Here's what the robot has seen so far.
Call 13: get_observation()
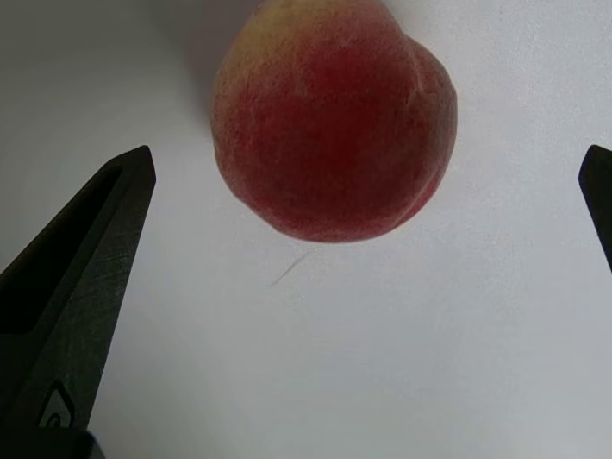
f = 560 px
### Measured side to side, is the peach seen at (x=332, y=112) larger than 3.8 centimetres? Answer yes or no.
Yes

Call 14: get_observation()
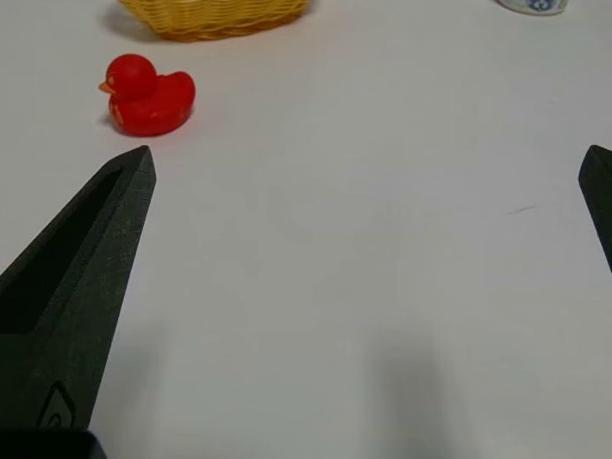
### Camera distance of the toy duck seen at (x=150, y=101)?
31.4 centimetres

